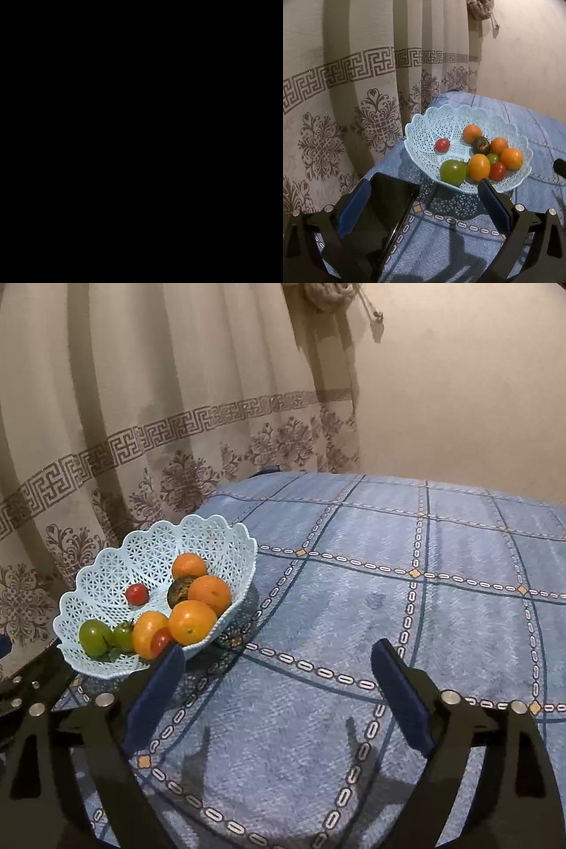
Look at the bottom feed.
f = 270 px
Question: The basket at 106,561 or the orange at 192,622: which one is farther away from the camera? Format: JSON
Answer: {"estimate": "basket"}

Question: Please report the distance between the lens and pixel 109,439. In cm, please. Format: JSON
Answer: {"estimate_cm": 29.0}

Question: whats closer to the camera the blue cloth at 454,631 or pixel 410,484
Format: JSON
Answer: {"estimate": "blue cloth at 454,631"}

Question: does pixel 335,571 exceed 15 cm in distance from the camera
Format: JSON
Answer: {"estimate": true}

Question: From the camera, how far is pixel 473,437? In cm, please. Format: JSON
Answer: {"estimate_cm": 74.0}

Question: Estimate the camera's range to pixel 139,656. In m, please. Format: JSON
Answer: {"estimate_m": 0.210}

